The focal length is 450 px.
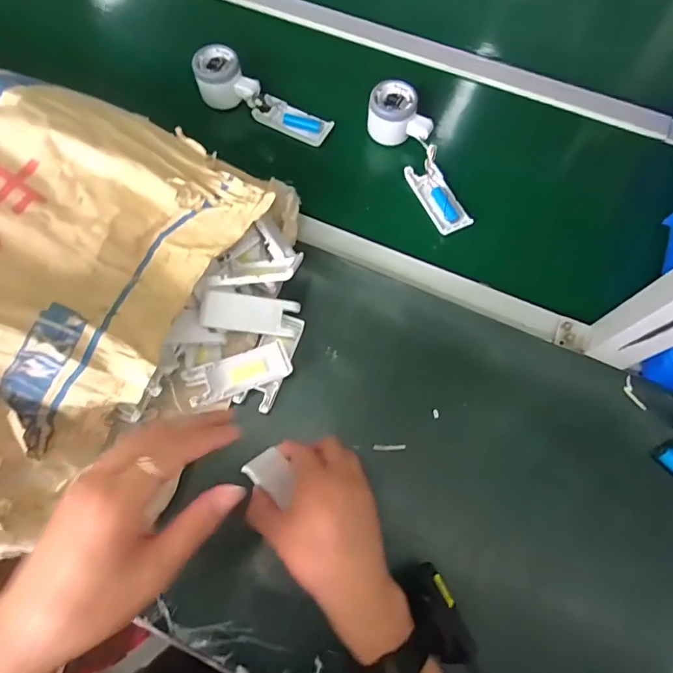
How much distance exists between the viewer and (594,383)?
1.540 ft

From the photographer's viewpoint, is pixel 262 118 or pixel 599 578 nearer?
pixel 599 578

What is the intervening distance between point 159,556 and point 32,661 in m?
0.076

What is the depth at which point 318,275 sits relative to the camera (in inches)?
20.43

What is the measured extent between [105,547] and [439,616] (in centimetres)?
25.3

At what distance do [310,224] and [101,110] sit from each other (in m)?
0.232

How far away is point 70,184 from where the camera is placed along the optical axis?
1.212 feet

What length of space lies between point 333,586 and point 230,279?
0.951ft

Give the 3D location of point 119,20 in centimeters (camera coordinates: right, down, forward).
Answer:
(-63.2, -92.0, 129.9)

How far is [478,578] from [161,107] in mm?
1576

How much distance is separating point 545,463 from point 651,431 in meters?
0.113

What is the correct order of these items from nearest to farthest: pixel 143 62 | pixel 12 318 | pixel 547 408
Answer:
1. pixel 12 318
2. pixel 547 408
3. pixel 143 62

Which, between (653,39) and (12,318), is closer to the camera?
(12,318)

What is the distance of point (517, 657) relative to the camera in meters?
0.390

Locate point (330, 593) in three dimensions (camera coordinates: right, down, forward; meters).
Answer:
(-0.004, 0.186, 0.323)

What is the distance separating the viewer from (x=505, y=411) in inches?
18.42

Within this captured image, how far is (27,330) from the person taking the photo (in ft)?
1.078

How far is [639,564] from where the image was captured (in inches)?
16.59

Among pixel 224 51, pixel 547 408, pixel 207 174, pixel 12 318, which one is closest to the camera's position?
pixel 12 318

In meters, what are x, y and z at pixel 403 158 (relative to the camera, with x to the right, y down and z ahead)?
(0.091, -0.240, 0.602)

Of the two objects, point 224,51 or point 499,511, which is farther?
point 224,51

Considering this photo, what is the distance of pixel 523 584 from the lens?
0.418 meters

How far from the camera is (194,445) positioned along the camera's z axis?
284 mm
